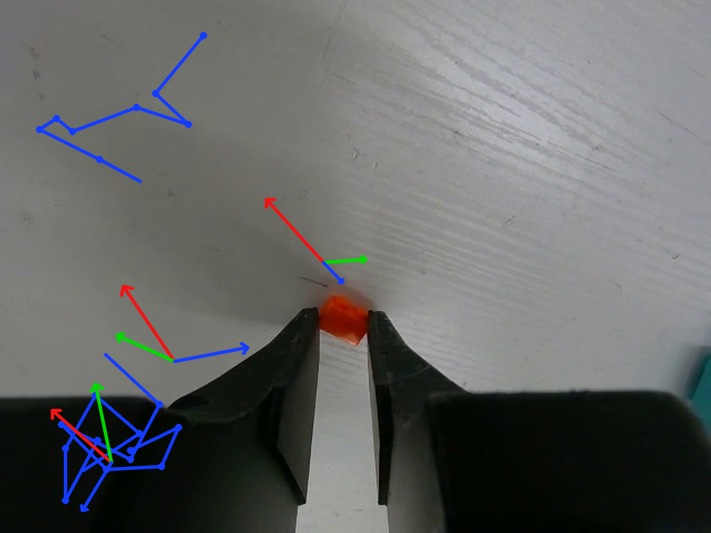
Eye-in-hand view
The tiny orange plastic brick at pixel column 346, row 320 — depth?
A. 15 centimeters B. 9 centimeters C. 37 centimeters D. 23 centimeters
A
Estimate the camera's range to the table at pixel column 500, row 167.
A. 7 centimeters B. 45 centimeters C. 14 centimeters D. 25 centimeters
C
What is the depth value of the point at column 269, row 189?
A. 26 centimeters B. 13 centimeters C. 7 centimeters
B
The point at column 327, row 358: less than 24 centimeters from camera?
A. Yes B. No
A
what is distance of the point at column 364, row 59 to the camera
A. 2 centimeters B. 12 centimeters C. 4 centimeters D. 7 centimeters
B
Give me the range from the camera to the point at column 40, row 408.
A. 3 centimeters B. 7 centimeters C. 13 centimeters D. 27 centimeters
A
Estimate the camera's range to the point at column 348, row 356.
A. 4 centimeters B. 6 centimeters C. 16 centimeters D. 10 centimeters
C
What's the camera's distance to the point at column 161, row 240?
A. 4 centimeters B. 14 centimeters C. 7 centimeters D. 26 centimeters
B
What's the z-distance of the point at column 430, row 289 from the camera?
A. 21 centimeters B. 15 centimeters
B
